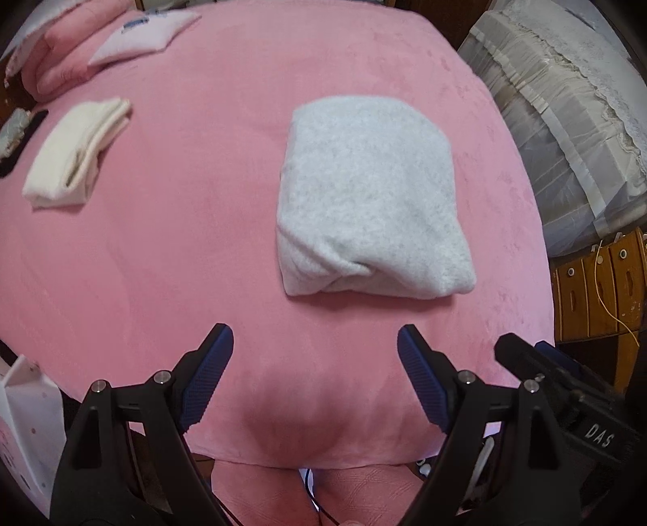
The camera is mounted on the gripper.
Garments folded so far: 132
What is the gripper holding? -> The gripper isn't holding anything.
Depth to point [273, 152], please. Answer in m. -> 0.375
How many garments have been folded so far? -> 132 garments
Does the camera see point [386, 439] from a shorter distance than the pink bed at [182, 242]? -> yes
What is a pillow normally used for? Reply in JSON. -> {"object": "pillow", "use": "resting the head on"}
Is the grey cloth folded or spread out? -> The grey cloth is folded.
